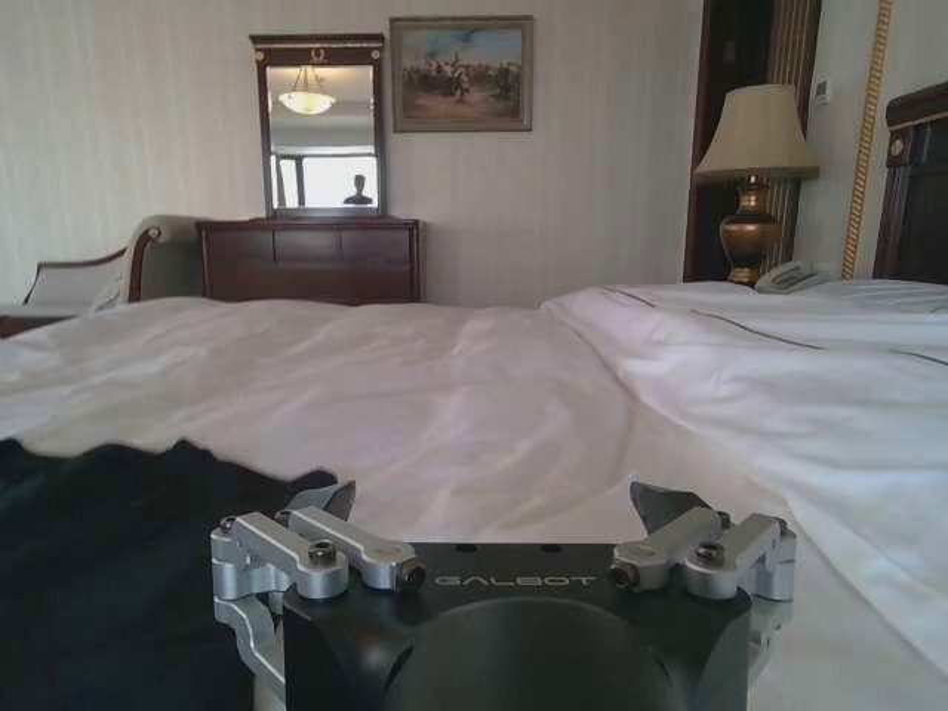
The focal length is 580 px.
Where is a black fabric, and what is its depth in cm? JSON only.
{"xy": [107, 611], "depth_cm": 31.0}
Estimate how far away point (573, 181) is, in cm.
336.6
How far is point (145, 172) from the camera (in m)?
3.36
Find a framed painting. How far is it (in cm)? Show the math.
Position in the image: (462, 70)
Endpoints: (393, 74), (531, 74)
Span in pixels = 531 − 393 = 138 px
True span ≈ 77.3 cm
Depth = focal length × true span / span in pixels = 580 × 77.3 / 138 = 324.9 cm
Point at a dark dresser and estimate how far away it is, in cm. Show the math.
Position in the image: (347, 259)
Endpoints: (205, 261), (421, 261)
Span in pixels = 421 − 205 = 216 px
True span ≈ 112.9 cm
Depth = focal length × true span / span in pixels = 580 × 112.9 / 216 = 303.2 cm
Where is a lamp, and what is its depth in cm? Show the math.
Position in the image: (304, 102)
Endpoints: (294, 83), (326, 109)
Span in pixels = √((326 − 294)² + (109 − 83)²) = 41 px
True span ≈ 22.5 cm
Depth = focal length × true span / span in pixels = 580 × 22.5 / 41 = 318.3 cm
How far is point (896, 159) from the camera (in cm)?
162.4
